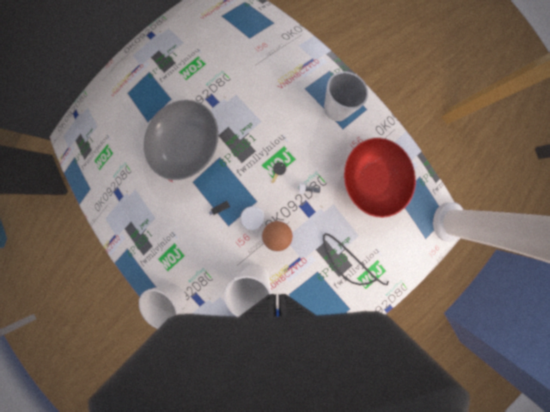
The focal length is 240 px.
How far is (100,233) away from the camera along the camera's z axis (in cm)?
47.8

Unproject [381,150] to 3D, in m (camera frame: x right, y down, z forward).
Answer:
(0.213, -0.110, 0.438)

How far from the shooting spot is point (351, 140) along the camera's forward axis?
1.501 feet

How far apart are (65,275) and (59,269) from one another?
95mm

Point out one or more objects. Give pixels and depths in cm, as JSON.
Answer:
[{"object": "ball", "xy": [277, 236], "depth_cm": 40.9}, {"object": "bowl", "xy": [380, 177], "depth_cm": 45.3}, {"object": "cylinder", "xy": [253, 218], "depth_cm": 44.3}, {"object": "plug", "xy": [219, 208], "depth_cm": 46.0}, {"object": "key", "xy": [278, 170], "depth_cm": 45.9}, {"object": "cup", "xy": [247, 288], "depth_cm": 45.0}]

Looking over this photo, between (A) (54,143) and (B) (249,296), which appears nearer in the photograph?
(B) (249,296)

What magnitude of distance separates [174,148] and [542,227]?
25.11 inches

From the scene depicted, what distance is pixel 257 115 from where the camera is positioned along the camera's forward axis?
1.515 feet

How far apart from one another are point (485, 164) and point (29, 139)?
4.129 meters

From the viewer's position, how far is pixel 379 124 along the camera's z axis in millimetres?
455

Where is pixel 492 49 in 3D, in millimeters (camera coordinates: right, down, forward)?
(2161, -1556, 1307)

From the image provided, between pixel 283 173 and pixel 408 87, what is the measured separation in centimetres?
149.4

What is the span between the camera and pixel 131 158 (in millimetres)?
471

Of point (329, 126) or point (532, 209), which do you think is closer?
point (329, 126)

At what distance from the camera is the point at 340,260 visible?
46.3 centimetres

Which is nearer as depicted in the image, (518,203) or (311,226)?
(311,226)

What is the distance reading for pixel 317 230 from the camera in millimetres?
463

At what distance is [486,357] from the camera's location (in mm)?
946
